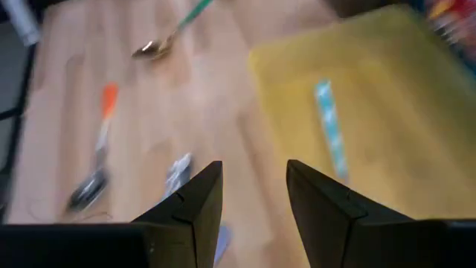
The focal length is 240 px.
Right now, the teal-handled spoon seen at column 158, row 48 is 35 centimetres from the gripper tips.
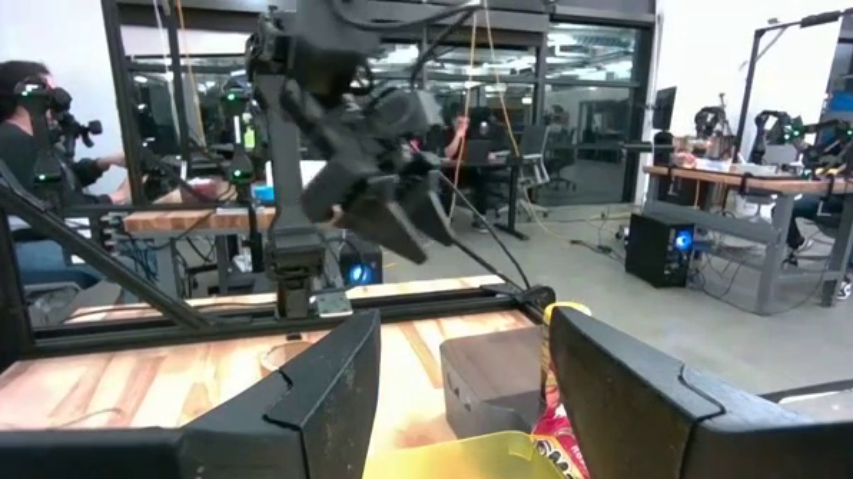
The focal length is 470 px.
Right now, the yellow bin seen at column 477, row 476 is 31 centimetres from the gripper tips.
